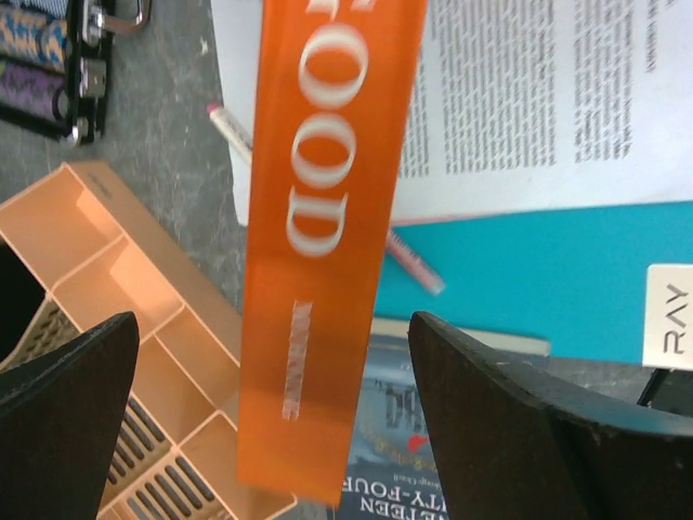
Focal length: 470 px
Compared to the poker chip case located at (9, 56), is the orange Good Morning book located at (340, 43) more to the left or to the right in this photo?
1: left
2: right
2
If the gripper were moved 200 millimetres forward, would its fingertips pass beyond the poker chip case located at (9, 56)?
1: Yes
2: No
2
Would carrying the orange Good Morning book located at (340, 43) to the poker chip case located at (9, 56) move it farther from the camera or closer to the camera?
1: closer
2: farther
2
